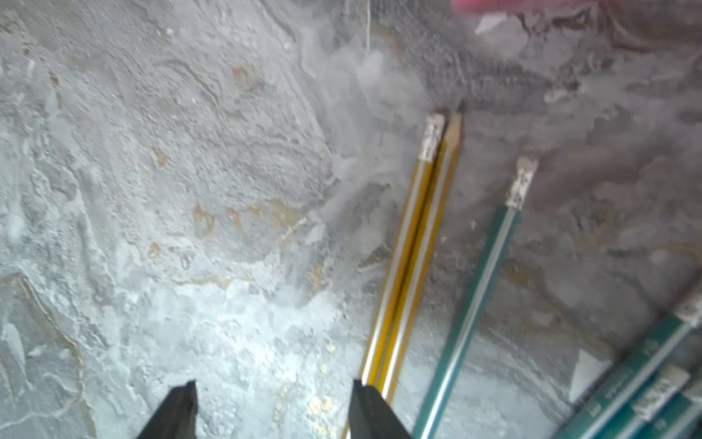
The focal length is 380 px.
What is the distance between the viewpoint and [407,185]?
0.175 metres

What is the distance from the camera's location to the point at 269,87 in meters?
0.185

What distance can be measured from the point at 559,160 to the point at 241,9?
0.532ft

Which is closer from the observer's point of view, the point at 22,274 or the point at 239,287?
the point at 239,287

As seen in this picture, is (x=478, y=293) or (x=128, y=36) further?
(x=128, y=36)

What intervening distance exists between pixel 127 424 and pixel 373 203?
0.579 feet

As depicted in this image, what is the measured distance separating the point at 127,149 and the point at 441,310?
7.24 inches

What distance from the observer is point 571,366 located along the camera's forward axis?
16.6cm

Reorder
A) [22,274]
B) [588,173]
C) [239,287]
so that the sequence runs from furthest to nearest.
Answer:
[22,274]
[239,287]
[588,173]

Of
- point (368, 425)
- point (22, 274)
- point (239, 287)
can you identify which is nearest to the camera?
point (368, 425)

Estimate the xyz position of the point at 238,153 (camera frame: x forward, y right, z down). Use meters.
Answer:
(0.188, -0.060, -0.033)

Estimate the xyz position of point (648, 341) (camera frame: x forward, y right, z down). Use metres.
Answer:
(0.162, 0.102, 0.039)

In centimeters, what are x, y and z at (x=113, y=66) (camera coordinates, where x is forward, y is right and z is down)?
(20.1, -14.4, -8.7)

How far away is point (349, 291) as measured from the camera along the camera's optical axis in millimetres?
179

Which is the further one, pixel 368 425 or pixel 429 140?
pixel 429 140

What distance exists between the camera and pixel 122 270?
19.9cm

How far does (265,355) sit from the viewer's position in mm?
185

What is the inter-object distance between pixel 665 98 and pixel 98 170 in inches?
10.55

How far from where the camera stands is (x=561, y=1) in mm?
161

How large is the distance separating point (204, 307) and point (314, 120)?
107 millimetres

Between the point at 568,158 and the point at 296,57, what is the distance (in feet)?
0.405

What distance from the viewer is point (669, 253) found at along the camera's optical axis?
16.2cm

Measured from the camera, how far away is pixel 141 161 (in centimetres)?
19.7
